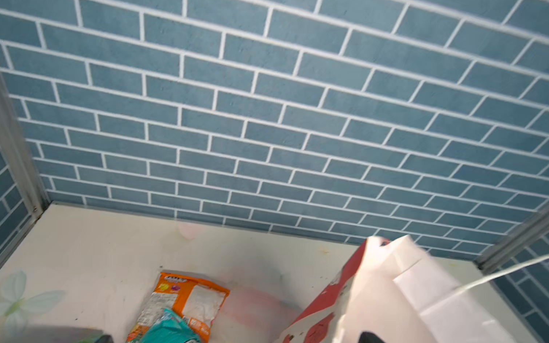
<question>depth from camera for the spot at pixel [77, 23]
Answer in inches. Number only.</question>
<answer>14.0</answer>
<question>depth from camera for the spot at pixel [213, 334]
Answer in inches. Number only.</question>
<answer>15.1</answer>
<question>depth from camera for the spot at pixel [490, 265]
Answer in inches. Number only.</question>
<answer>31.0</answer>
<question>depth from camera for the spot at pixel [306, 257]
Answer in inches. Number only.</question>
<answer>23.2</answer>
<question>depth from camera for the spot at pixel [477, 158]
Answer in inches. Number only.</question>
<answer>23.4</answer>
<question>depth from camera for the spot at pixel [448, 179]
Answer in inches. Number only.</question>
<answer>24.3</answer>
